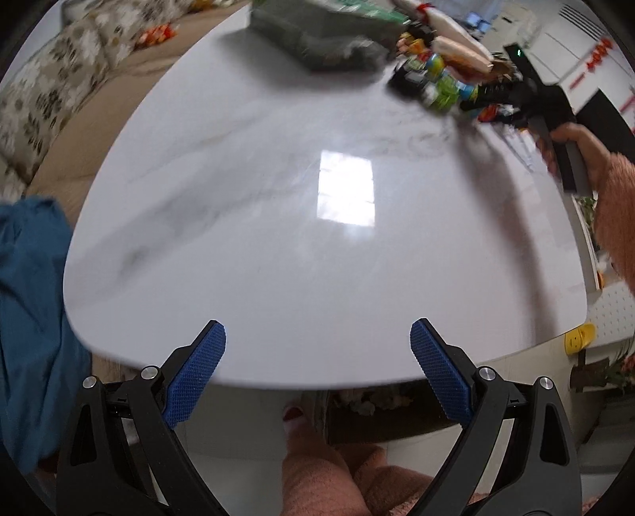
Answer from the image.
**What's the 3D distance the surface at (319,125) to the surface at (277,359)?**
200mm

**What's the 3D distance the surface at (203,169) to the surface at (362,405)?**
740mm

**What's the 3D distance the surface at (431,145) to the surface at (484,422)?**
273mm

**Range to the surface at (484,422)?**
47mm

**Is the surface at (319,125) more remote from the camera than the surface at (447,108)?**
No

**Would you say the surface at (277,359) is behind the surface at (362,405), depth-wise, from the camera's view?**
No

**Depth of the surface at (431,145) minus depth of the surface at (203,169)?**
72mm

